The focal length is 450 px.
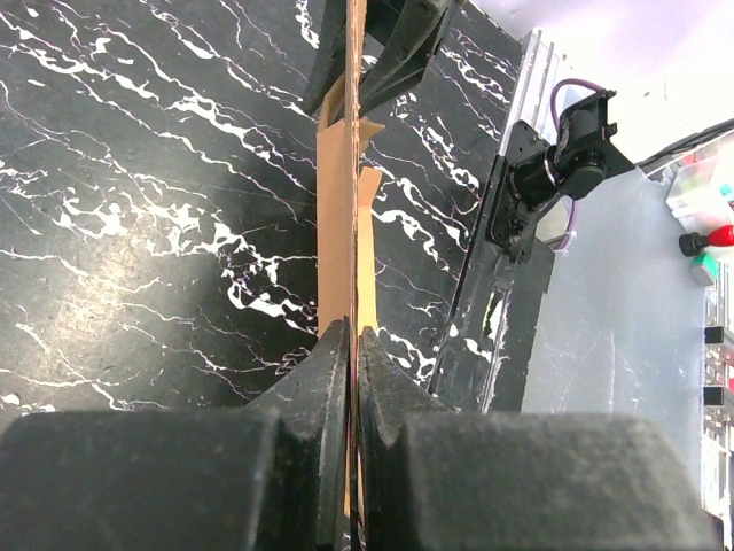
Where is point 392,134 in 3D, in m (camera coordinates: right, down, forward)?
(0.038, -0.158, 0.497)

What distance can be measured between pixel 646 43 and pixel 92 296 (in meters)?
0.78

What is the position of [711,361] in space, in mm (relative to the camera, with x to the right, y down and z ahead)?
(590, 138, 743)

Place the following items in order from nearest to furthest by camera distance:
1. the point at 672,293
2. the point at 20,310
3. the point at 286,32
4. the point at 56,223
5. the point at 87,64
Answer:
the point at 20,310, the point at 56,223, the point at 87,64, the point at 286,32, the point at 672,293

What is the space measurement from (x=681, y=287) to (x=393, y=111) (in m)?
0.59

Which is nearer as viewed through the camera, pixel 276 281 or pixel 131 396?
pixel 131 396

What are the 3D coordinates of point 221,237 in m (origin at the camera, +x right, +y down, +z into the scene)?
(-0.114, -0.035, 0.376)

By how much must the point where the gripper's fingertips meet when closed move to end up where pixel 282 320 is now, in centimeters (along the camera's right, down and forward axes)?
(-6.3, 1.7, 23.7)

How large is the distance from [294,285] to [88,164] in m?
0.18

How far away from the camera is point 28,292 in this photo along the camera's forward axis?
30.1 centimetres

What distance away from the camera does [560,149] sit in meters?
0.49

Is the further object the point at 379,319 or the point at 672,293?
the point at 672,293

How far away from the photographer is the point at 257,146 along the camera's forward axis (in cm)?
41.1

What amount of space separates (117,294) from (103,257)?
29 millimetres

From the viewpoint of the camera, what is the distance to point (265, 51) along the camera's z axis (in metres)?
0.44

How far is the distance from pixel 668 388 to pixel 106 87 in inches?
31.29

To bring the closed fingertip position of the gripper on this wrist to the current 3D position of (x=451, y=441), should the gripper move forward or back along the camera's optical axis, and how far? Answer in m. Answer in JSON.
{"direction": "back", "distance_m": 0.117}

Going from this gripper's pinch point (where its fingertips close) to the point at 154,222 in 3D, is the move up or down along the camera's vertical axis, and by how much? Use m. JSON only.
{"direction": "up", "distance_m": 0.063}

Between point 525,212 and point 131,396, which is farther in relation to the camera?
point 525,212

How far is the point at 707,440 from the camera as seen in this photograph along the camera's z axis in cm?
68.1

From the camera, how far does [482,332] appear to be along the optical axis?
0.50m

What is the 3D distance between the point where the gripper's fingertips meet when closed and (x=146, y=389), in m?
0.24

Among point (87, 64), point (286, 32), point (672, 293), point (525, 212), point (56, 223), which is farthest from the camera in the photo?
point (672, 293)

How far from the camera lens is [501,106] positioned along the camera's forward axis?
1.991 ft

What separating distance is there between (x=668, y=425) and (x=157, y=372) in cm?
68.6

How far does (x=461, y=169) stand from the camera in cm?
53.9

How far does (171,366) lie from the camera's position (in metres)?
0.34
